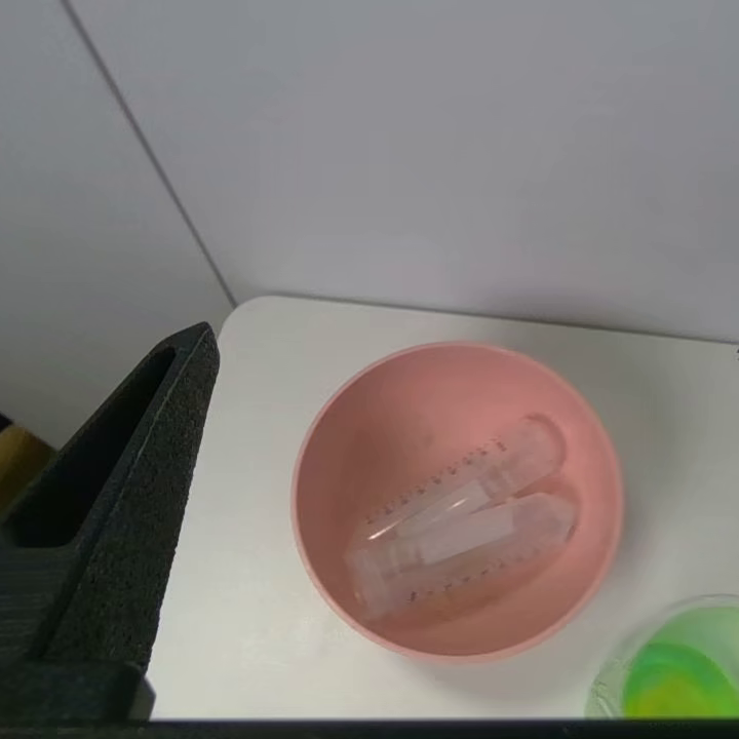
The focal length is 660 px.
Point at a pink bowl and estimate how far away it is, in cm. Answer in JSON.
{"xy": [394, 410], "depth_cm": 35.5}
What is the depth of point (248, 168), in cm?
33.7
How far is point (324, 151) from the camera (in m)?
0.318
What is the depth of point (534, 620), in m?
0.282
